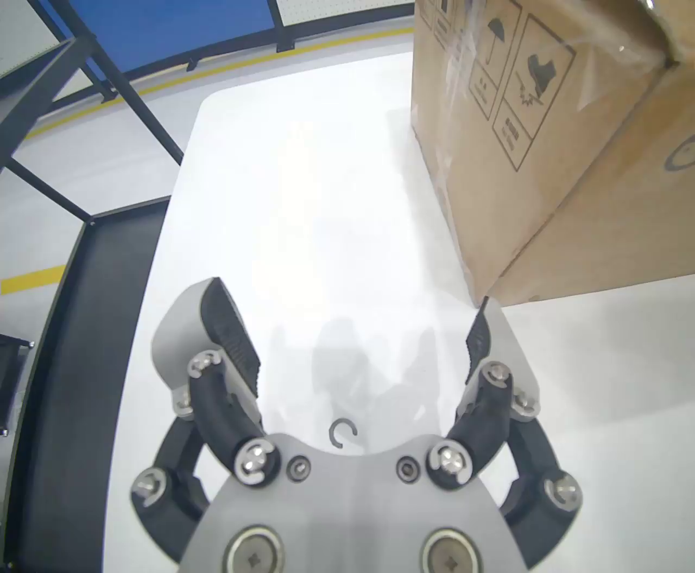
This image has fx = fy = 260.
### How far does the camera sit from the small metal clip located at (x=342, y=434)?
0.168 m

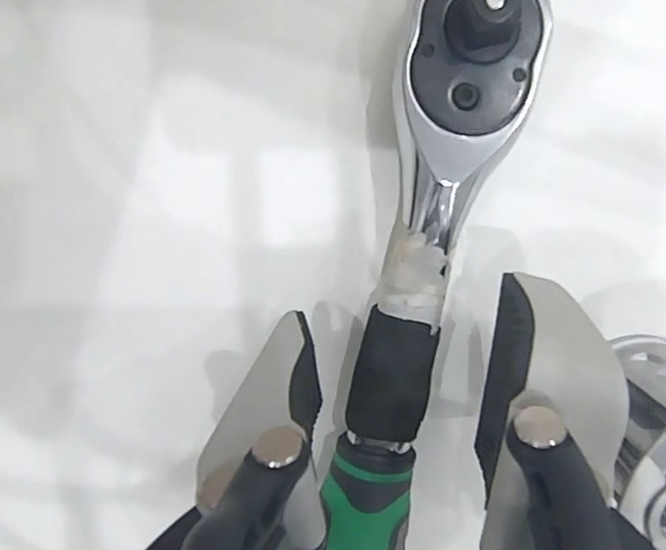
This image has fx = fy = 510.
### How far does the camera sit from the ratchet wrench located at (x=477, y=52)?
0.101 m

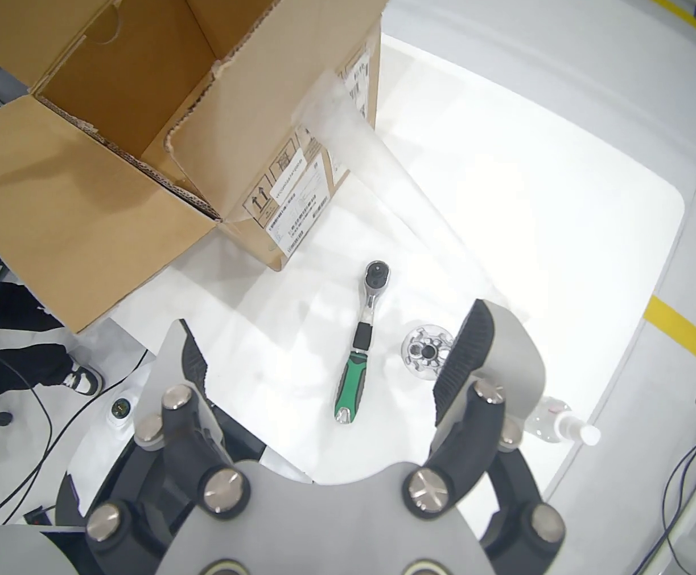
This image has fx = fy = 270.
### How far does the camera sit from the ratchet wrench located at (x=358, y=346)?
0.338 m

